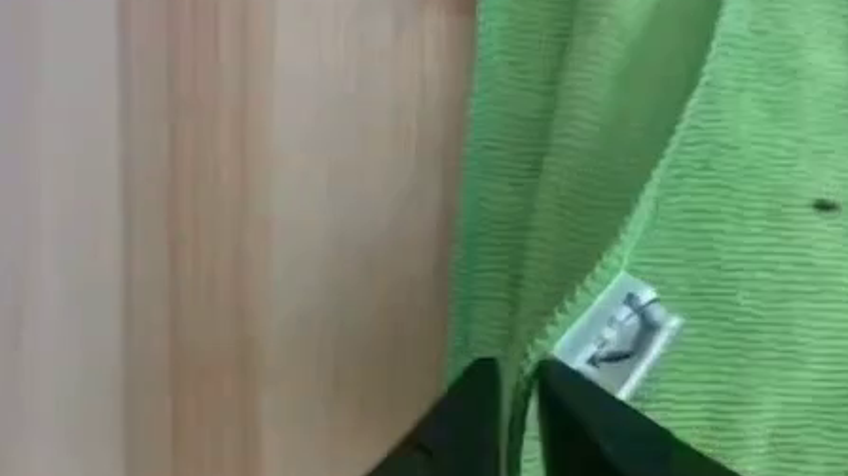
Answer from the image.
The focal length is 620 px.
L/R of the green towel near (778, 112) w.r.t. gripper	Right
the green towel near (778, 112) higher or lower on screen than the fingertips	Higher
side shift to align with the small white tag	Right: 1.9 cm
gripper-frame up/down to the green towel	Up: 4.3 cm
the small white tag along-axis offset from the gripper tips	2.4 cm
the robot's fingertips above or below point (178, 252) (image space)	Below
